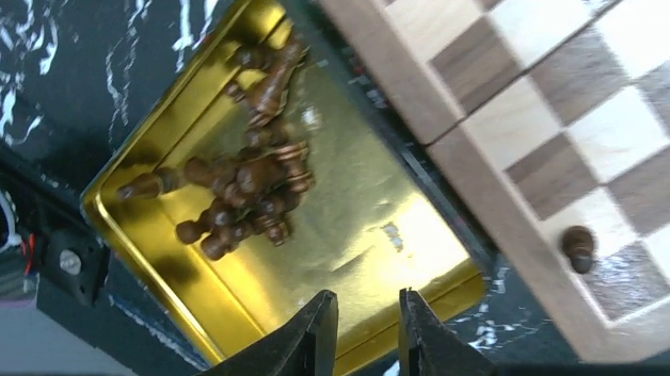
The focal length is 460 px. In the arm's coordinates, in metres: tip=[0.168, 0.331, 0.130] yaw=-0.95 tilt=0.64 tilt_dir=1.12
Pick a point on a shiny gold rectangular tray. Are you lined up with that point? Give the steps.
Shiny gold rectangular tray: pixel (373, 245)
Where the gripper would land, going straight down: (440, 216)
Gap right in the picture ≈ -0.038 m
Gap up in the picture ≈ -0.021 m
Picture right, in the arm's axes = (cos(yaw), sin(yaw)) = (cos(-0.95), sin(-0.95)) = (0.582, -0.813)
Picture up, in the arm's axes = (-sin(yaw), cos(yaw)) = (0.813, 0.582)
Move = gap right × picture right + gap up × picture up = -0.038 × (0.582, -0.813) + (-0.021) × (0.813, 0.582) = (-0.039, 0.019) m
Goal = tip + move = (0.168, 0.331) + (-0.039, 0.019) = (0.129, 0.350) m
Length of the move = √((-0.039)² + 0.019²) = 0.043 m
Lined up (within 0.02 m)? 0.043 ≥ 0.02, so no
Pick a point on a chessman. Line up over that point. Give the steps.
Chessman: pixel (257, 179)
Where the gripper would land, going straight down: (440, 216)
Gap right in the picture ≈ -0.089 m
Gap up in the picture ≈ 0.020 m
Picture right, in the arm's axes = (cos(yaw), sin(yaw)) = (cos(-0.95), sin(-0.95)) = (0.582, -0.813)
Picture up, in the arm's axes = (-sin(yaw), cos(yaw)) = (0.813, 0.582)
Move = gap right × picture right + gap up × picture up = -0.089 × (0.582, -0.813) + 0.020 × (0.813, 0.582) = (-0.036, 0.084) m
Goal = tip + move = (0.168, 0.331) + (-0.036, 0.084) = (0.132, 0.415) m
Length of the move = √((-0.036)² + 0.084²) = 0.091 m
Lined up to begin with (within 0.02 m)? 0.091 ≥ 0.02, so no
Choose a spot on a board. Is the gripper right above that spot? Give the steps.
Board: pixel (619, 110)
Where the gripper would land, going straight down: (440, 216)
Gap right in the picture ≈ 0.077 m
Gap up in the picture ≈ 0.057 m
Picture right, in the arm's axes = (cos(yaw), sin(yaw)) = (cos(-0.95), sin(-0.95)) = (0.582, -0.813)
Picture up, in the arm's axes = (-sin(yaw), cos(yaw)) = (0.813, 0.582)
Move = gap right × picture right + gap up × picture up = 0.077 × (0.582, -0.813) + 0.057 × (0.813, 0.582) = (0.091, -0.029) m
Goal = tip + move = (0.168, 0.331) + (0.091, -0.029) = (0.259, 0.302) m
Length of the move = √(0.091² + (-0.029)²) = 0.096 m
Lined up (within 0.02 m)? 0.096 ≥ 0.02, so no
